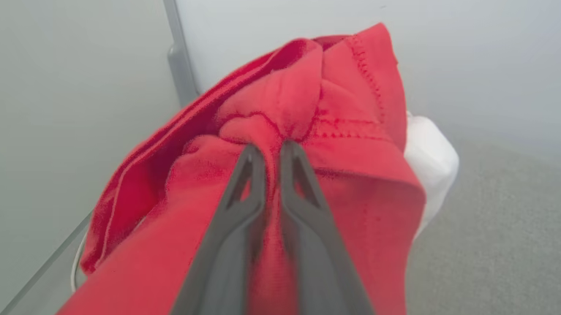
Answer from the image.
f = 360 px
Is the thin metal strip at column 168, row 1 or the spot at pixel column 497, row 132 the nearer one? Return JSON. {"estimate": "spot at pixel column 497, row 132"}
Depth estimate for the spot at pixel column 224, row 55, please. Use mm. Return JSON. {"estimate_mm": 747}
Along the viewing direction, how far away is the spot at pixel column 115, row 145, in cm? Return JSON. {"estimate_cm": 67.5}
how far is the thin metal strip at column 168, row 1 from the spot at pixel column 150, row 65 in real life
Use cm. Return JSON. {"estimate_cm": 13.0}
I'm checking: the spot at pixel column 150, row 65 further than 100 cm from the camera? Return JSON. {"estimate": false}
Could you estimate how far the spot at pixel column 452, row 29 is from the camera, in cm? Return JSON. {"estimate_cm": 46.9}
